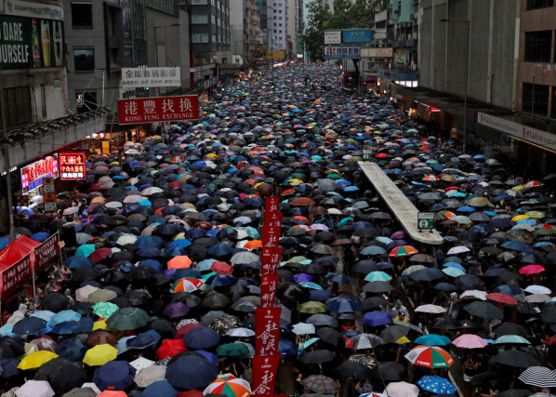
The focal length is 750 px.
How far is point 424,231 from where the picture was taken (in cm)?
2362

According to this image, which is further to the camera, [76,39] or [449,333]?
[76,39]

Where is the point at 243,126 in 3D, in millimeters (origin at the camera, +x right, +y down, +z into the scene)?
(-2774, -5698, 59966)

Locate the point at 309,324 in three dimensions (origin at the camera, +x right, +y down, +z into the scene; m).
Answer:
(0.70, 2.83, 16.81)

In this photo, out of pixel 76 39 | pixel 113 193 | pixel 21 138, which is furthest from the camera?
pixel 76 39

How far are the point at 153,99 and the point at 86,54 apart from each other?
20795 mm

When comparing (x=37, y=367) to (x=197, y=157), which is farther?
(x=197, y=157)

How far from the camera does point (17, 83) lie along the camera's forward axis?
33001 mm

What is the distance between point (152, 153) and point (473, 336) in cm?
3157

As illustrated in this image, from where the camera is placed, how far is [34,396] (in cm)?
1346

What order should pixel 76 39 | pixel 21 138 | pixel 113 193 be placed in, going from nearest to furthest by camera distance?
pixel 21 138 < pixel 113 193 < pixel 76 39

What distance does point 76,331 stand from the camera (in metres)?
16.8

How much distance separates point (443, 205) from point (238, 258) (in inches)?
377

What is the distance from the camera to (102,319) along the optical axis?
1754cm

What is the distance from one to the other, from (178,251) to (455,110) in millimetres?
32674

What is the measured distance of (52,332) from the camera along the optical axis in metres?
16.8

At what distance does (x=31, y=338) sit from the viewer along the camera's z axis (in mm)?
17059

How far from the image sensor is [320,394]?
13.2 m

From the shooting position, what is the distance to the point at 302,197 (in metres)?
30.7

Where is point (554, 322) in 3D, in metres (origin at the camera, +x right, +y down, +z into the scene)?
(6.08, 2.72, 16.43)

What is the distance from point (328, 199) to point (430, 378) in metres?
17.4

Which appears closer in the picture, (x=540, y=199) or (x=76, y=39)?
(x=540, y=199)

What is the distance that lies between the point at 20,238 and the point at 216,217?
27.4 ft
